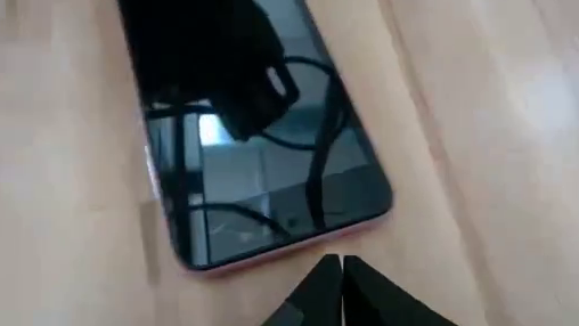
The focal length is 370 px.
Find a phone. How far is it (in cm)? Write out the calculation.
Position in the image: (264, 165)
Opposite edges: (148, 142), (343, 86)
Size in the image = sqrt((343 - 148)**2 + (142 - 86)**2) = 203 px
Actual size ~ 6.9 cm
Distance from the camera = focal length * actual size / size in the image = 370 * 6.9 / 203 = 12.6 cm
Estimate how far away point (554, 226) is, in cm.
12.7
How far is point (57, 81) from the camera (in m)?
0.131
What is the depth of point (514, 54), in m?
0.152
